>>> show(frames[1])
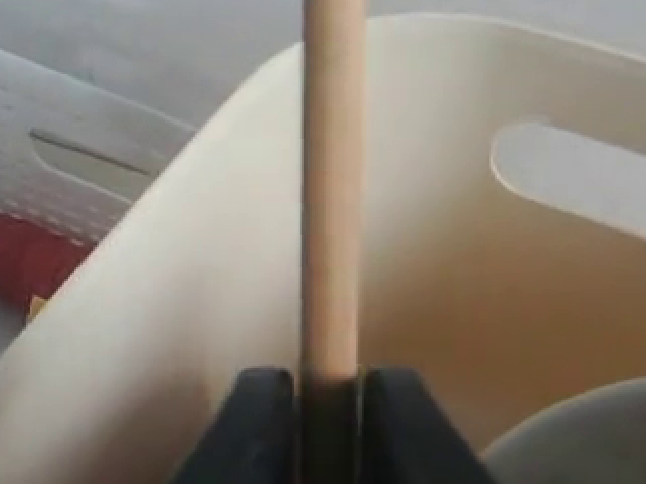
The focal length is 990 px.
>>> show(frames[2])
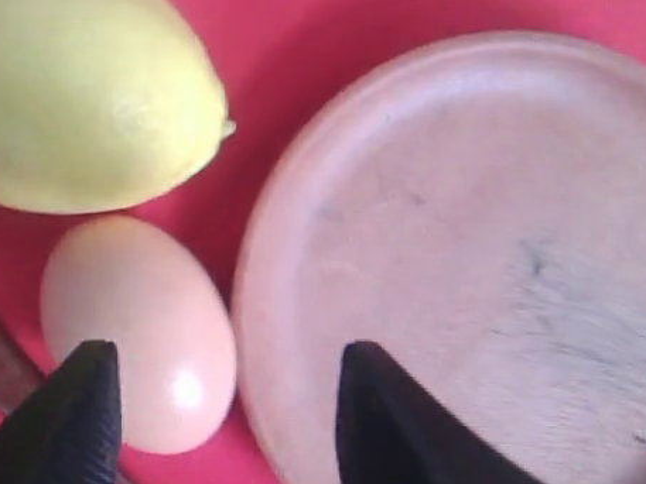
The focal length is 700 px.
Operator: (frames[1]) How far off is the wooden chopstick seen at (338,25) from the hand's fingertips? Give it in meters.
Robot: 0.053
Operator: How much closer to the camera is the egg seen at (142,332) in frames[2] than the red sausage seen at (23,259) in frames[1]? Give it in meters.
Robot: 0.190
